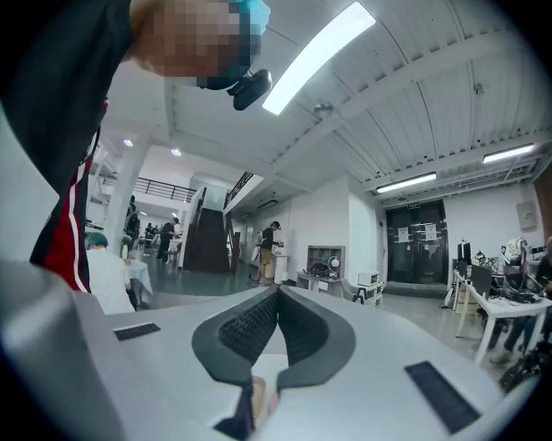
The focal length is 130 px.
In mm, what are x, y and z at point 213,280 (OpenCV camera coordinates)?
(-1568, 1501, 3030)

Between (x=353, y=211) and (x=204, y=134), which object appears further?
(x=353, y=211)

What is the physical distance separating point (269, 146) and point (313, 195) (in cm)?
188.4

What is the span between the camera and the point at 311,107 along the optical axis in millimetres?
1529

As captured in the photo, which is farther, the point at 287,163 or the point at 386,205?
the point at 386,205

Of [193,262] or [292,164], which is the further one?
[193,262]

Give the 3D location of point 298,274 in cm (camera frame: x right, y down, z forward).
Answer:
(51.2, 121.8, 289.9)

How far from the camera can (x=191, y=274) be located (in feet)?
10.389

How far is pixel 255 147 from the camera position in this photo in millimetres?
2473

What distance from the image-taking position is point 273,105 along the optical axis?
1156mm

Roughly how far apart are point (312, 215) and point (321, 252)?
3.470 ft

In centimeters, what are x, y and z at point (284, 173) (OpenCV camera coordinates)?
(20.9, -115.6, 322.3)

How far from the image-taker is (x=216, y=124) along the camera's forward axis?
75.17 inches

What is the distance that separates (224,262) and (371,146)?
218.54 inches

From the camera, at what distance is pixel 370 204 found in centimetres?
341.3

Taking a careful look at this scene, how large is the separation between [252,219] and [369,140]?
5.872 m

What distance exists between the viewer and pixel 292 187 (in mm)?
4025

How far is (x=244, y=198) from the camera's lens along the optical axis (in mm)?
4497

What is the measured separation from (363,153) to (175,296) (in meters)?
4.228

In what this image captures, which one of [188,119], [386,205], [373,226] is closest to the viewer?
[188,119]

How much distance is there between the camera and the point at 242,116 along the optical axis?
5.797 feet

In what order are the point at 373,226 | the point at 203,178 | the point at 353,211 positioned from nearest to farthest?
the point at 353,211, the point at 373,226, the point at 203,178

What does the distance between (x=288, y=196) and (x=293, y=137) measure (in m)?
2.720
